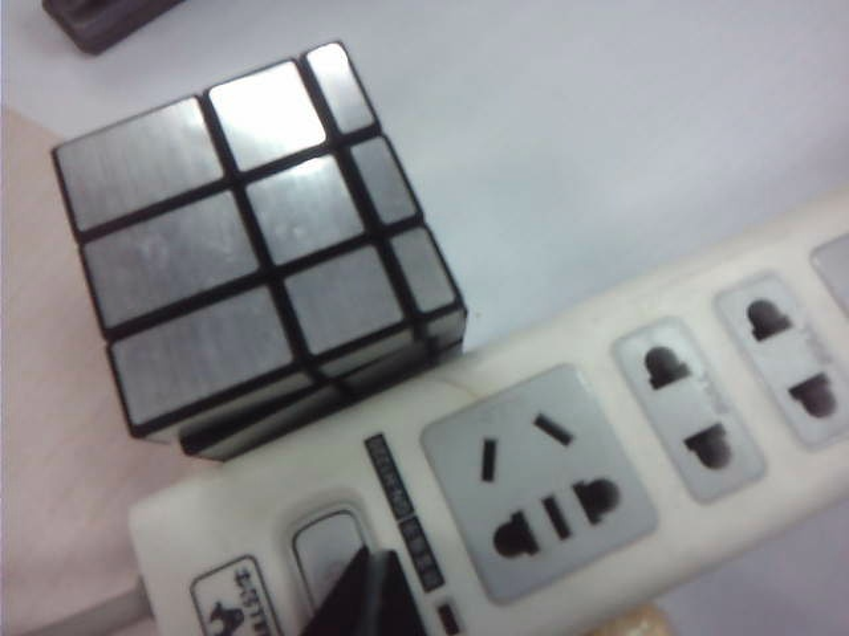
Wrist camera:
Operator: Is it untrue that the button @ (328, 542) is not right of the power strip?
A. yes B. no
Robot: B
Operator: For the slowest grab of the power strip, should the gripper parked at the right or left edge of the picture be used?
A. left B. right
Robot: A
